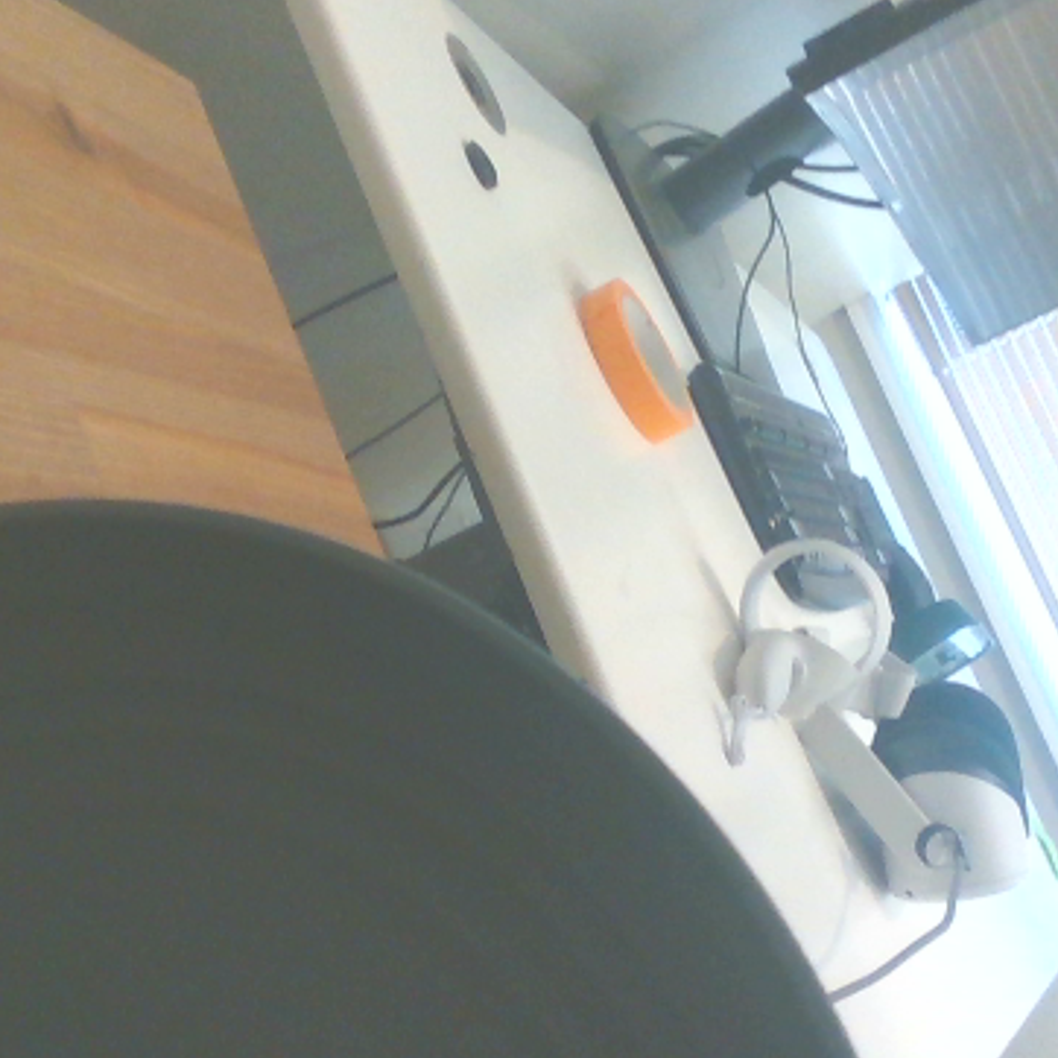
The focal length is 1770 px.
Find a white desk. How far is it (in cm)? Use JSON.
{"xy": [504, 287], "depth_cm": 98.2}
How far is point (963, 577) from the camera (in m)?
2.52
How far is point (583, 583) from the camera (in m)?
0.87
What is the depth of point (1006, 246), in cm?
174.5
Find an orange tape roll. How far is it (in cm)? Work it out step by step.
Position in the image: (641, 358)
Opposite edges: (598, 287), (672, 436)
Size in the image = √((672 - 598)² + (436 - 287)²) = 166 px
Actual size ≈ 10.6 cm
Distance from the camera = focal length × actual size / size in the image = 1770 × 10.6 / 166 = 113.0 cm
